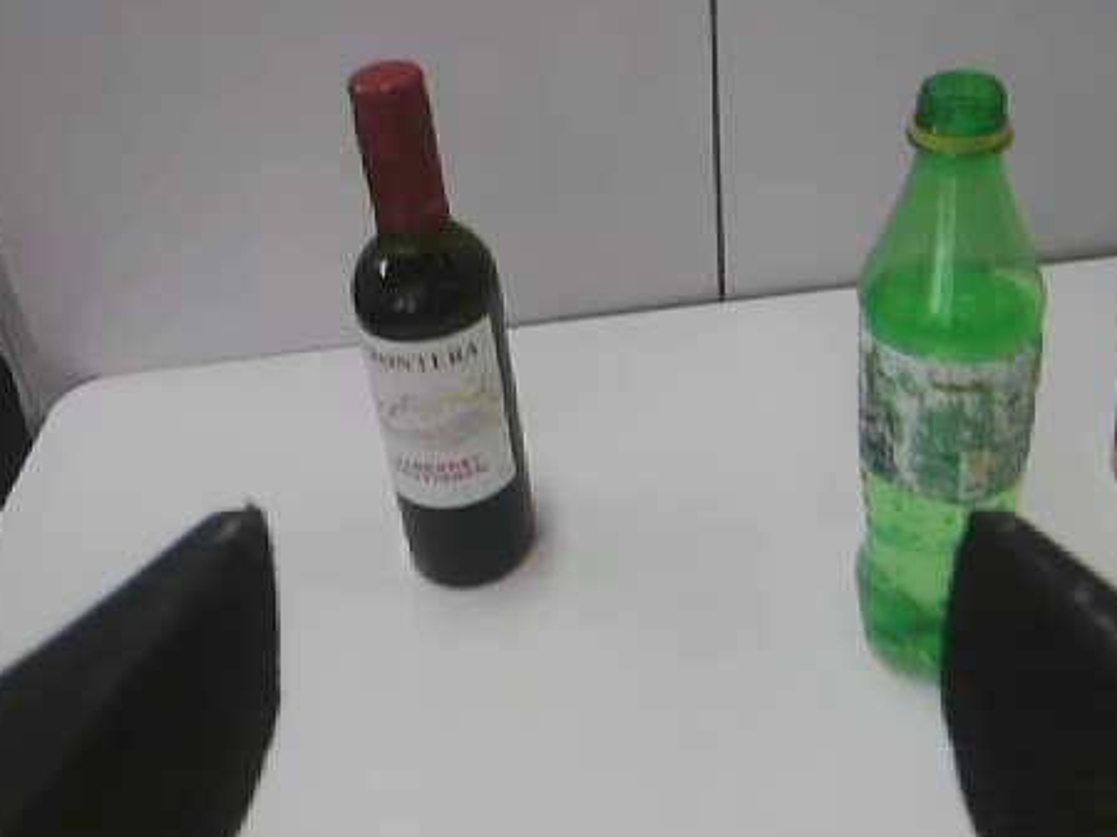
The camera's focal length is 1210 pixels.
Does the white label located at <438, 388> measure wider than 4 inches across?
nope
Work out how far the green sprite bottle located at <951, 286> is from the camera's viewpoint. Measure in inches.
15.7 inches
Camera distance of the dark bottle located at <425, 289>? Measure in inches.
19.1 inches
Camera distance of the white label located at <438, 388>? Measure in inches.
19.6 inches
